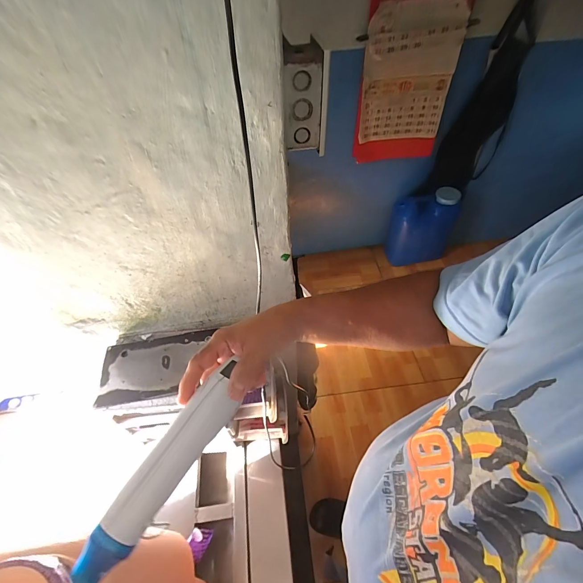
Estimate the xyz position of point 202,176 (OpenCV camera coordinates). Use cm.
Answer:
(-11.1, -14.3, 39.6)

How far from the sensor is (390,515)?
0.304m

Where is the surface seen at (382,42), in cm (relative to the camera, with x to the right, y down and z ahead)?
(32.7, -89.8, 114.6)

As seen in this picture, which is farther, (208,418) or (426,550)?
(208,418)

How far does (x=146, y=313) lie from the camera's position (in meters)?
0.584

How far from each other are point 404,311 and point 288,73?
301mm

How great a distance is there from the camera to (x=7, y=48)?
28.0 centimetres

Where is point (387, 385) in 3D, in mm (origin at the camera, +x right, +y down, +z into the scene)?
(451, 443, 1492)

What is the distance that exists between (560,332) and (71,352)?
94.1 centimetres

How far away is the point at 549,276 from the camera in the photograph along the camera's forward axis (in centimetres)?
23.6

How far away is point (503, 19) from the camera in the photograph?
1.162 m

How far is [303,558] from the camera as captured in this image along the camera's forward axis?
43.39 inches

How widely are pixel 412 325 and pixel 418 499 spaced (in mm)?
183

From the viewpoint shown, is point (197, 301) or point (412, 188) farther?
point (412, 188)

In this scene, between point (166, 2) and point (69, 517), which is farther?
point (69, 517)

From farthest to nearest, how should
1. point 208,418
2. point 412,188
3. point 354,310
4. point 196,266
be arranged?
point 412,188
point 196,266
point 354,310
point 208,418

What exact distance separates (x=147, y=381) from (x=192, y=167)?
14.52 inches

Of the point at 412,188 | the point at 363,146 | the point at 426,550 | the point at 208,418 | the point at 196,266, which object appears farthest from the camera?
the point at 412,188

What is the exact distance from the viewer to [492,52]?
1.240m

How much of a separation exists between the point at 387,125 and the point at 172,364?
142.7cm

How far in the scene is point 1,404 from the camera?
0.799m

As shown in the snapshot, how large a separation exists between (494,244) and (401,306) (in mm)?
2172

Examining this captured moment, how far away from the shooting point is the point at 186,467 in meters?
0.299
